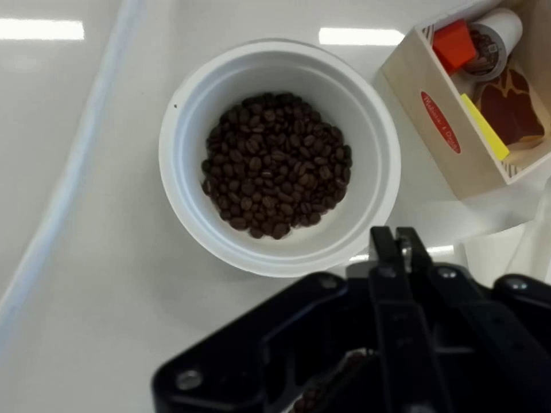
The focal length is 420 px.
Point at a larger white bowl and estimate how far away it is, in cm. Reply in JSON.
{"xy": [269, 65], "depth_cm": 28.3}
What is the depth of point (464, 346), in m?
0.100
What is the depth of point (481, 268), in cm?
33.5
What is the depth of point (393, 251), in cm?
14.5
